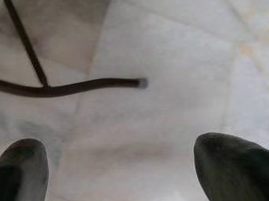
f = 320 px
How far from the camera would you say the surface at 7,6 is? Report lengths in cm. It's about 71.4 centimetres away.
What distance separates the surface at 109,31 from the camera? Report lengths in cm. 84.0 centimetres, roughly.
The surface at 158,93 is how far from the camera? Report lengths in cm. It's about 75.6 centimetres away.
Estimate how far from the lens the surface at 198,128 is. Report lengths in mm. About 717 millimetres from the camera.
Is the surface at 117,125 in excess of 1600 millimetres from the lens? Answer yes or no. No.
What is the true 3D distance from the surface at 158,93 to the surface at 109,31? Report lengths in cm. Just about 22.0 centimetres.
